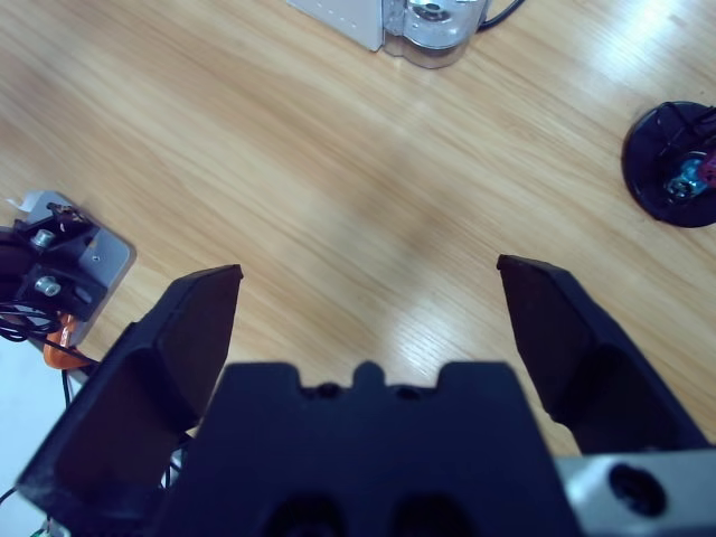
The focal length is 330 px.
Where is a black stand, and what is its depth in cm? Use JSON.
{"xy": [674, 167], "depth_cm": 26.0}
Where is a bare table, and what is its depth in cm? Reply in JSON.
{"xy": [314, 157], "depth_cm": 30.1}
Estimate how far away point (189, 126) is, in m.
0.31
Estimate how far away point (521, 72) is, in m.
0.29
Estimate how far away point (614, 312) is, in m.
0.28
